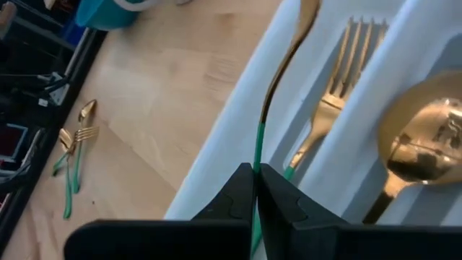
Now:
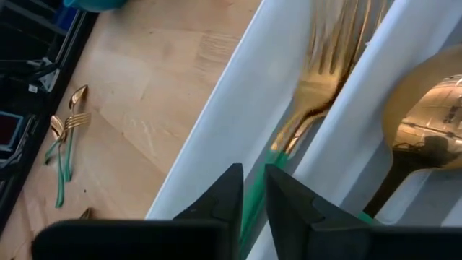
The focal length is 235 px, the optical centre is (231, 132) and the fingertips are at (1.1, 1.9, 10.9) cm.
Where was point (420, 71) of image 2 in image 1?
[411, 94]
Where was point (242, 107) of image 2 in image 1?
[252, 127]
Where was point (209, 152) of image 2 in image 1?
[222, 168]
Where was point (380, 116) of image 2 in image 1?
[376, 134]
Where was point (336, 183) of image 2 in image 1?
[337, 195]
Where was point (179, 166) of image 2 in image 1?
[192, 178]
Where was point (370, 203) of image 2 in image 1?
[368, 214]
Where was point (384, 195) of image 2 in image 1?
[381, 206]
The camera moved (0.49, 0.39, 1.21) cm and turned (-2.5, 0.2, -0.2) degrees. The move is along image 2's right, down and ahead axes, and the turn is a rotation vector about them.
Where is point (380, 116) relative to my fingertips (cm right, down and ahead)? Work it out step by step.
Match in image 1: (376, 134)
Lens distortion: small
Without the rotation = (376, 134) rotated by (2.5, -0.2, 0.2) degrees = (375, 124)
Shift in y = 124 − 116 = 8 px, too small to triangulate
Depth by eye ≈ 11.1 cm
Right of the camera = (x − centre x) × depth / focal length = (380 − 231) × 11.1 / 235 = 7.0 cm
Down from the camera = (y − centre y) × depth / focal length = (116 − 132) × 11.1 / 235 = -0.8 cm
From the fingertips = (right, down, depth) − fingertips = (7.0, -0.8, 11.1) − (1.1, 1.9, 10.9) = (5.9, -2.7, 0.2) cm
Would the fingertips close on that exact spot? no
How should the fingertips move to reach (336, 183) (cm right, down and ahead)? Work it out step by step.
Match in image 1: (337, 195)
Lens distortion: small
Without the rotation = (337, 195) rotated by (2.5, -0.2, 0.2) degrees = (335, 184)
Shift in x = 335 − 336 = -1 px, too small to triangulate
Depth by eye ≈ 11.7 cm
Right of the camera = (x − centre x) × depth / focal length = (336 − 231) × 11.7 / 235 = 5.2 cm
Down from the camera = (y − centre y) × depth / focal length = (183 − 132) × 11.7 / 235 = 2.5 cm
From the fingertips = (right, down, depth) − fingertips = (5.2, 2.5, 11.7) − (1.1, 1.9, 10.9) = (4.1, 0.6, 0.8) cm
Would the fingertips close on that exact spot? maybe
